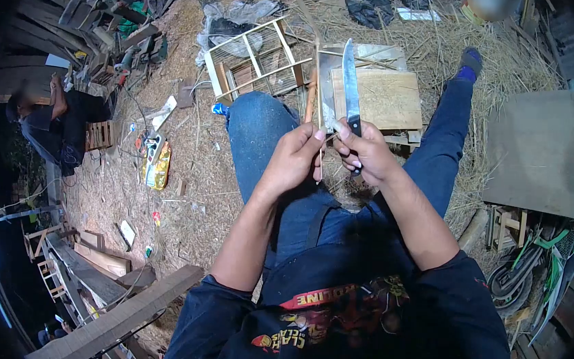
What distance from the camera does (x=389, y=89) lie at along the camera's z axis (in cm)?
55.1

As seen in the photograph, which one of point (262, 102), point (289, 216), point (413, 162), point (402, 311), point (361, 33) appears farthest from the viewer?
point (361, 33)

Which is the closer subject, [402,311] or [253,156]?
[402,311]

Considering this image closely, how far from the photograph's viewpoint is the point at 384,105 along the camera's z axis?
56.0 cm

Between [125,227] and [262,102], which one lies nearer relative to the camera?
[262,102]

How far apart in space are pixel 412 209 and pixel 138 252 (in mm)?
1569

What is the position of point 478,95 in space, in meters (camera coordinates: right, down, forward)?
(0.865, -0.382, 0.596)

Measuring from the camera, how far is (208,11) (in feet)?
2.53

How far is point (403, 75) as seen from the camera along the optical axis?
534 millimetres

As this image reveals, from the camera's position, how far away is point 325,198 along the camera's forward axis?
0.46 metres

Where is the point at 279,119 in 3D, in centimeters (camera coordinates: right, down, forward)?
(-1.5, -11.0, 37.5)

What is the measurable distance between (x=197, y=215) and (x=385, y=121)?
0.93 meters

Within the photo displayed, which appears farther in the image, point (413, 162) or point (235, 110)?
point (413, 162)

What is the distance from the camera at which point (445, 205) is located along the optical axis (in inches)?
18.04

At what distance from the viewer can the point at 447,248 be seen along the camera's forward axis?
0.913 feet

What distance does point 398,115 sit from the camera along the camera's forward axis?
558mm

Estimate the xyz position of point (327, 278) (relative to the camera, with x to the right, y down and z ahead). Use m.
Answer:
(0.067, 0.167, 0.325)

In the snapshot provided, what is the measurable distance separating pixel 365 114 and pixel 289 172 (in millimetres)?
397

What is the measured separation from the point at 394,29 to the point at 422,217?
877 millimetres

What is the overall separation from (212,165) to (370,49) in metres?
0.83

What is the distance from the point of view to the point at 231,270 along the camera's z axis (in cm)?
32.9

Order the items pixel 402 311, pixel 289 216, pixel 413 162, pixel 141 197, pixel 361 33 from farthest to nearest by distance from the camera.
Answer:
pixel 141 197
pixel 361 33
pixel 413 162
pixel 289 216
pixel 402 311

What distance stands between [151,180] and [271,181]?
42.64 inches
